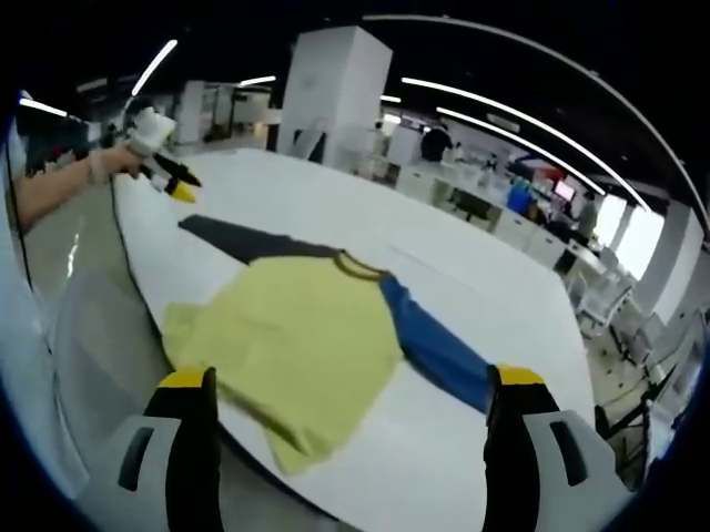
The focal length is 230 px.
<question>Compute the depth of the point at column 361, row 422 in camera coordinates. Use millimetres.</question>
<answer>247 mm.</answer>
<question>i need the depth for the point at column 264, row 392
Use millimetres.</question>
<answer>246 mm.</answer>
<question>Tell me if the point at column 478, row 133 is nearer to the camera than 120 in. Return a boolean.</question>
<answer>False</answer>
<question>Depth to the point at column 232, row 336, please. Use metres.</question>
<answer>0.306 m.</answer>
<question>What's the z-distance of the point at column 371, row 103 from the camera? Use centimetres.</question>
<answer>278.3 cm.</answer>
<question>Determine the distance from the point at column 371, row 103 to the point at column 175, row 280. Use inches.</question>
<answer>135.5 in.</answer>
